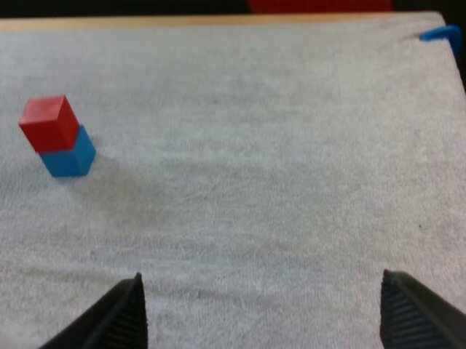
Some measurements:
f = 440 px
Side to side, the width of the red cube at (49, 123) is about 5.5 centimetres.
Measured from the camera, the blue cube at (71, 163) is 47.1 centimetres away.
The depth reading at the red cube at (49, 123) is 43.2 centimetres.
